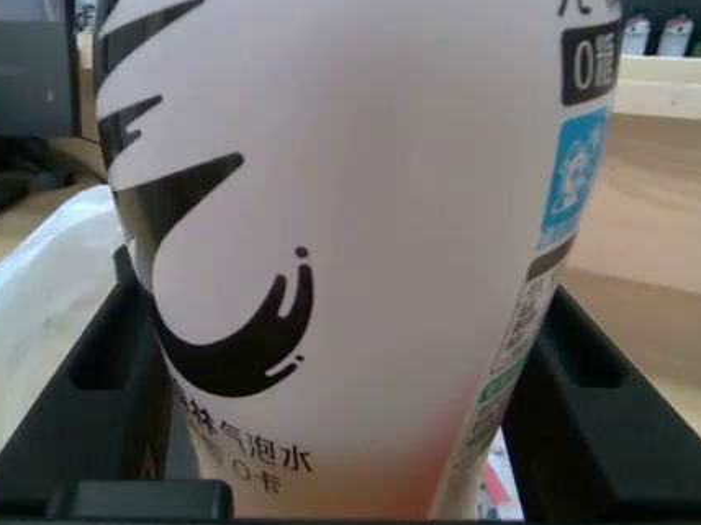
the spot at pixel (400, 507) range from camera - 8.6 cm.
closest to lens, the spot at pixel (677, 327) or the spot at pixel (74, 260) - The spot at pixel (74, 260).
closer to viewer the spot at pixel (22, 94) vs the spot at pixel (366, 285) - The spot at pixel (366, 285).
more distant: the spot at pixel (171, 237) or the spot at pixel (67, 105) - The spot at pixel (67, 105).
true distance the spot at pixel (74, 260) to the spot at pixel (67, 105) - 28.4 cm.
the spot at pixel (677, 327) distance from the spot at pixel (400, 507) - 40.4 cm.
estimated 3D distance, the spot at pixel (22, 94) to the spot at pixel (171, 237) - 49.3 cm.
